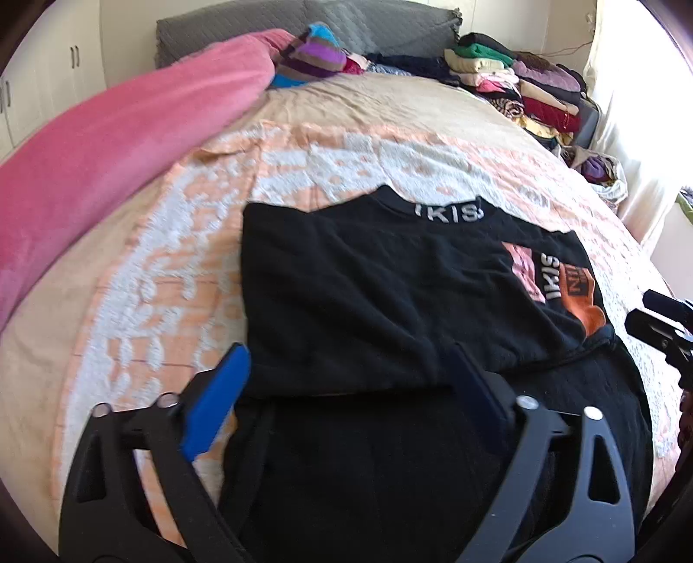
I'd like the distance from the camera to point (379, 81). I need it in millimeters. Around 956 mm.
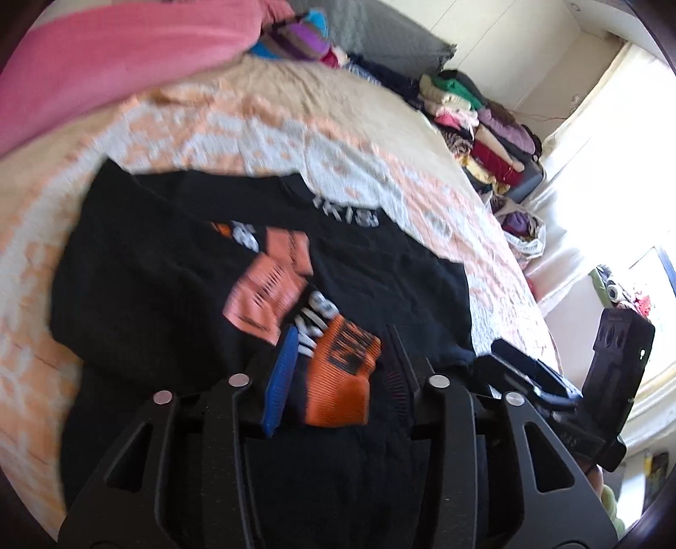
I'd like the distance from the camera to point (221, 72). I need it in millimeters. Around 464 mm.
